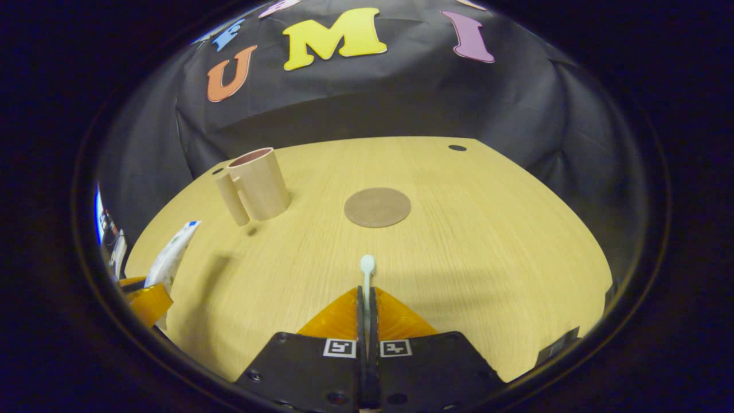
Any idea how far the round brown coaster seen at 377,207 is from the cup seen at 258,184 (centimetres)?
roughly 16.7 centimetres
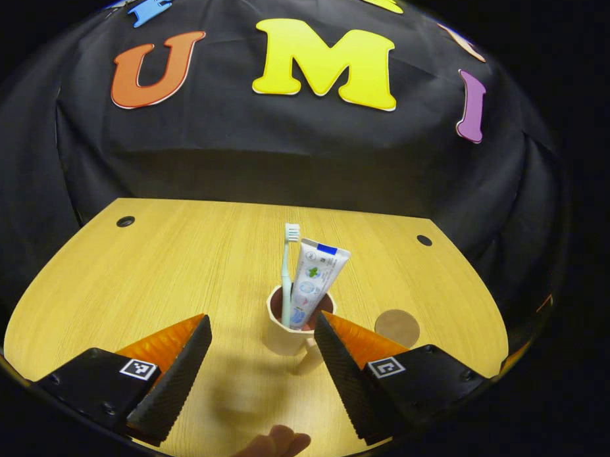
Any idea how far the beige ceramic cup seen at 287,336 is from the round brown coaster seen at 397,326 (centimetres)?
roughly 20.3 centimetres
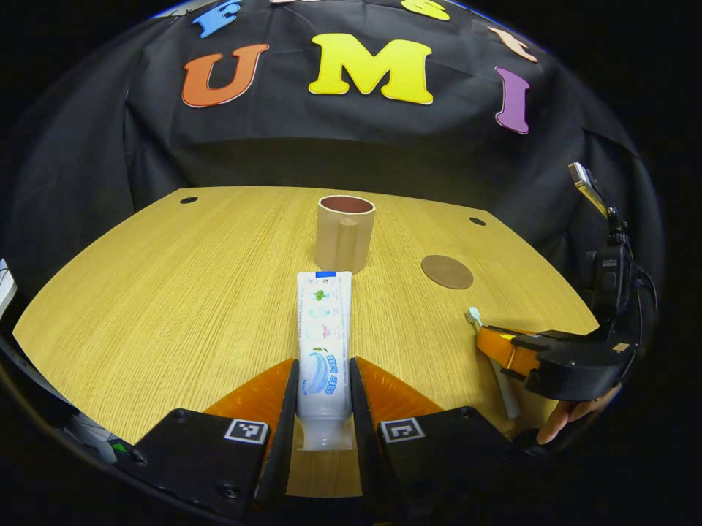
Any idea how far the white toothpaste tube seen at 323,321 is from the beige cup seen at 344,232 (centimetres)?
roughly 14.8 centimetres
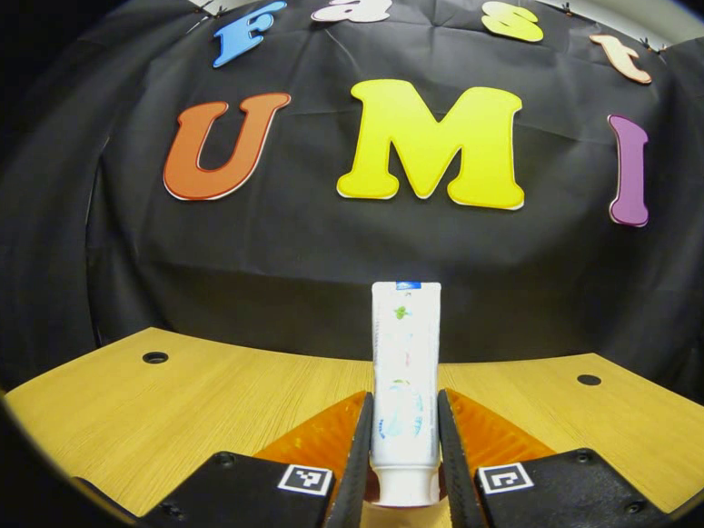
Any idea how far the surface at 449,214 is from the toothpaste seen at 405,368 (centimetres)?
roughly 42.4 centimetres
